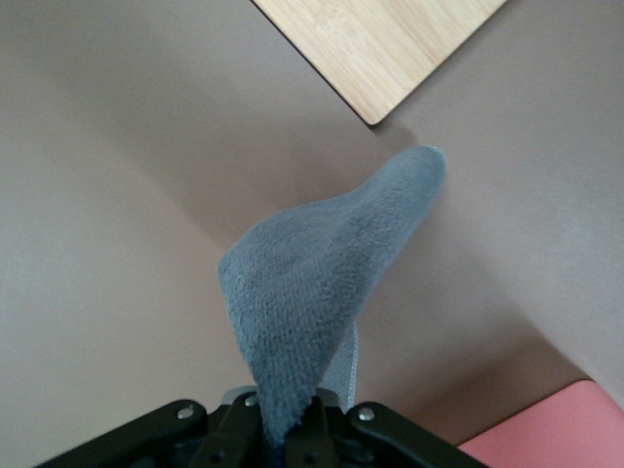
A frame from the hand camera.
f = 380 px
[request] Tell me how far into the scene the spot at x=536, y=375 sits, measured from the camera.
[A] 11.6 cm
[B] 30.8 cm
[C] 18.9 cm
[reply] B
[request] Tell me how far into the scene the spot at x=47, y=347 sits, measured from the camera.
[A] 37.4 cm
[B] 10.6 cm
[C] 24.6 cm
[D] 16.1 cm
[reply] A
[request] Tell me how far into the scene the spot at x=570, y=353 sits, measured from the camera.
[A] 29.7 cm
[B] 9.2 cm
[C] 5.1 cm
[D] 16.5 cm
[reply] A
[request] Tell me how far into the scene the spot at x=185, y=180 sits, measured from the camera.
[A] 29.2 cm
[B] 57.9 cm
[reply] A
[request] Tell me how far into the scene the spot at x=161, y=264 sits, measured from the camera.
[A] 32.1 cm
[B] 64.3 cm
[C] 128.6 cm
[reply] A
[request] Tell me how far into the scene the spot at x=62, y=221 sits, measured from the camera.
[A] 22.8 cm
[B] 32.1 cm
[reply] B
